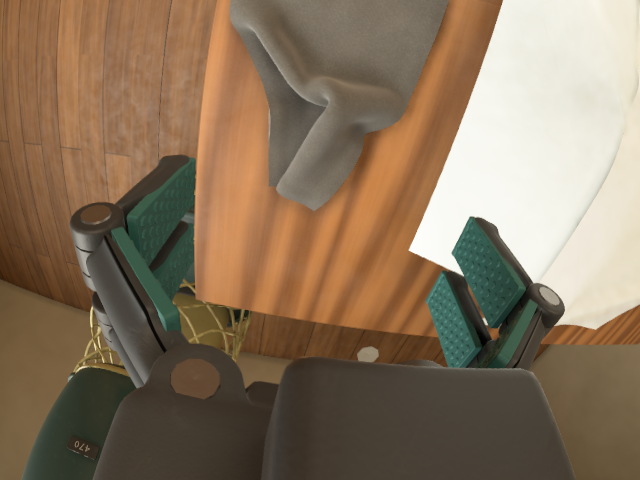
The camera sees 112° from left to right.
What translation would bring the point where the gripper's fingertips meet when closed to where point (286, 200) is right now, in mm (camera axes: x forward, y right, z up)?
(199, -37, 40)

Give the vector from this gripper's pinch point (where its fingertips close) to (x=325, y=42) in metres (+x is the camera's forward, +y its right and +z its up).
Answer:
(0.107, 0.002, 0.167)

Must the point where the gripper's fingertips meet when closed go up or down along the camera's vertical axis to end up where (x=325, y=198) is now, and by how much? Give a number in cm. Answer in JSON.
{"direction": "up", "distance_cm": 3.9}

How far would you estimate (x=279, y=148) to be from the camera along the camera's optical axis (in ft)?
0.975

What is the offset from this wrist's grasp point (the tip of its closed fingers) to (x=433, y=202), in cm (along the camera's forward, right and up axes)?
(15.7, 10.4, 3.4)

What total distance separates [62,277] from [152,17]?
1399 millimetres

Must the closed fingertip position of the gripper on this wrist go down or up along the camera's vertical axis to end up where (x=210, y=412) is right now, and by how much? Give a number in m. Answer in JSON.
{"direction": "down", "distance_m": 0.026}

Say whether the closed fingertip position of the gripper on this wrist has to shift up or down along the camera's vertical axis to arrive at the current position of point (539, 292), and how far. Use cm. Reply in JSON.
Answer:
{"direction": "down", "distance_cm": 1.8}

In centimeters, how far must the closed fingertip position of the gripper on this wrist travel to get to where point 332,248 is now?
23.3

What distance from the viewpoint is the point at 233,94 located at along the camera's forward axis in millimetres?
272

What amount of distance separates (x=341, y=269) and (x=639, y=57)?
1.295 feet

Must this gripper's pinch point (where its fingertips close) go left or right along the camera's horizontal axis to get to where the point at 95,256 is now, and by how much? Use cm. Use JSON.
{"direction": "left", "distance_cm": 5.9}

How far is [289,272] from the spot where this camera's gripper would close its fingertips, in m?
0.259

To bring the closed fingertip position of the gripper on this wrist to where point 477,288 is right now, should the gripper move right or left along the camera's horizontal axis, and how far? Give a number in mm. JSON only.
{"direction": "right", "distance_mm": 58}

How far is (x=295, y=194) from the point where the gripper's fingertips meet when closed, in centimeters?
18.0

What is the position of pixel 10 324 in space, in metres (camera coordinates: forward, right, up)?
(1.246, -1.787, -0.488)

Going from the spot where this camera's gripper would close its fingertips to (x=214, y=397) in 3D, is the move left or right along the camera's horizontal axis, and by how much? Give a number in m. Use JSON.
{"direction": "left", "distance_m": 0.019}

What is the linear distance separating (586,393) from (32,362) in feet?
9.833

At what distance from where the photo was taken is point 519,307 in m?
0.093

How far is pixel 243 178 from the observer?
12.62 inches
